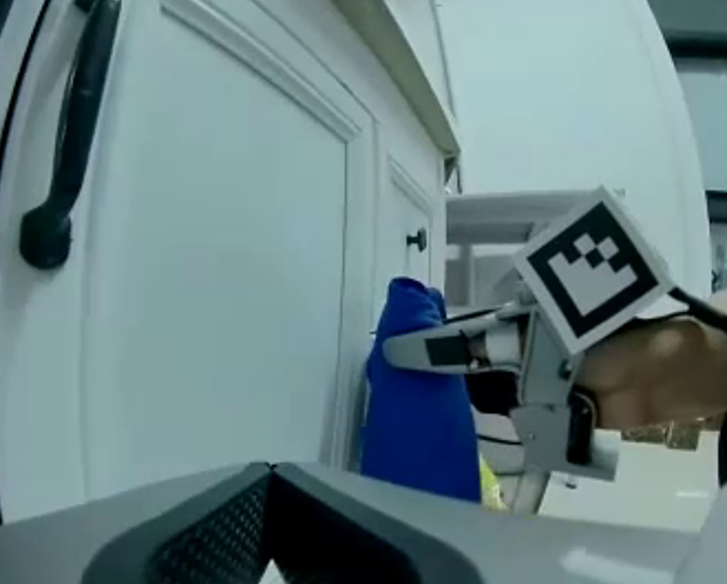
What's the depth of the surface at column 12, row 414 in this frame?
about 65 millimetres

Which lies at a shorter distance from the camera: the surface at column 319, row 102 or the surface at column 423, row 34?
the surface at column 319, row 102

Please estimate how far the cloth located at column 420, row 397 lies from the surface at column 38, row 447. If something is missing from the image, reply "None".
about 246 millimetres

